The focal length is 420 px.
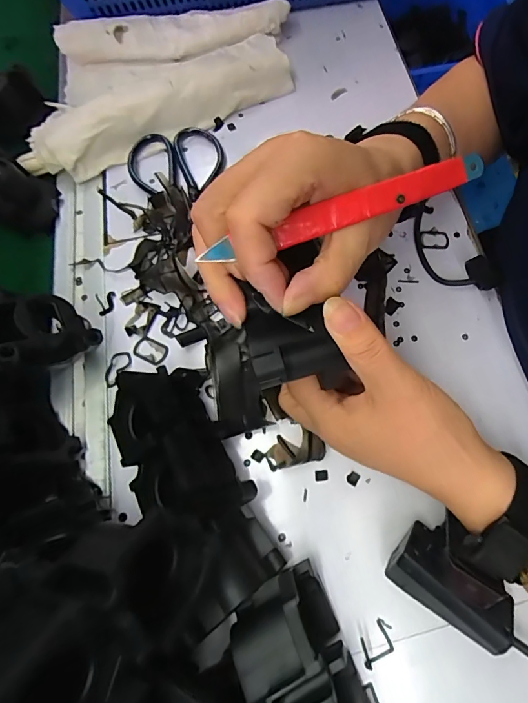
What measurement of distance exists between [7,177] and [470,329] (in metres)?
0.38

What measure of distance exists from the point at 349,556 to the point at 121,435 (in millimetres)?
161

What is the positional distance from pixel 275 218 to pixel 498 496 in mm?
176

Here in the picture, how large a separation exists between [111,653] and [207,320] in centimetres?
20.2

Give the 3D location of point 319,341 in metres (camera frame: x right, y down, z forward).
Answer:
(0.030, -0.006, 0.208)

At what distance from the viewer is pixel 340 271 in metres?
0.20

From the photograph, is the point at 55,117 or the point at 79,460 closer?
the point at 79,460

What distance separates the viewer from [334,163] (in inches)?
7.30

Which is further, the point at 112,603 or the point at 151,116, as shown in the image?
the point at 151,116

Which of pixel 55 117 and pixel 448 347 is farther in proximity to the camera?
pixel 55 117

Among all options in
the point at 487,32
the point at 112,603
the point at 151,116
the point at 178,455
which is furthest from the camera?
the point at 151,116

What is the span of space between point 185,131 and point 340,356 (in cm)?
29.6

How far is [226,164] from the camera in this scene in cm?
38.8

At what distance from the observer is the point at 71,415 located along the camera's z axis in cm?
33.5

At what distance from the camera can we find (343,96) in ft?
1.27

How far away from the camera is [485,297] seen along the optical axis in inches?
11.79

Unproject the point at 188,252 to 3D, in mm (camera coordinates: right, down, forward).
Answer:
(-53, -80, 340)

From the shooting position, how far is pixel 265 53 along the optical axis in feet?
1.24

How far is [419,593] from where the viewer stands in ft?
0.77

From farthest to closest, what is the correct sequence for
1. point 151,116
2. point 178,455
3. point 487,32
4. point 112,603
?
point 151,116 > point 487,32 > point 178,455 > point 112,603

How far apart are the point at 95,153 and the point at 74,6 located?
15.7 cm

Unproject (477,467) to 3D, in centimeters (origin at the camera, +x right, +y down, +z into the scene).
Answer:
(11.0, 5.8, 19.9)

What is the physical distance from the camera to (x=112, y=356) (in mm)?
340
